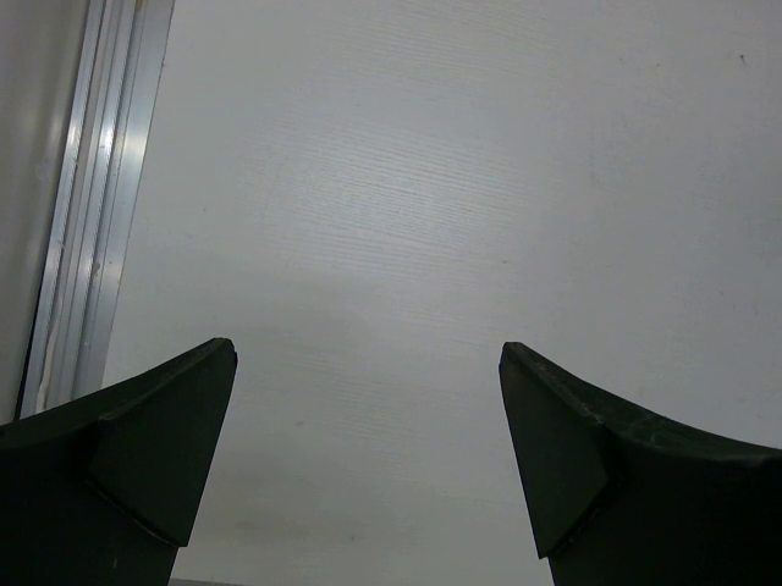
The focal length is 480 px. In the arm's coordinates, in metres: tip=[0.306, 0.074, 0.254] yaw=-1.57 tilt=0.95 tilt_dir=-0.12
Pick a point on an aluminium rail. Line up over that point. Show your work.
Aluminium rail: at (104, 183)
Spot straight below the gripper: (327, 333)
Offset right in the image ≈ -0.174 m
Offset up in the image ≈ 0.116 m
Image right, in the arm's axes = (cos(yaw), sin(yaw)) = (cos(-1.57), sin(-1.57)) = (0.001, -1.000)
Image up, in the arm's axes = (-sin(yaw), cos(yaw)) = (1.000, 0.001)
Move = offset right × image right + offset up × image up = -0.174 × (0.001, -1.000) + 0.116 × (1.000, 0.001) = (0.116, 0.174) m
New position = tip + move = (0.306, 0.074) + (0.116, 0.174) = (0.422, 0.248) m
Length of the move = √(0.116² + 0.174²) = 0.209 m
Already lined up (within 0.02 m)? 0.209 ≥ 0.02, so no
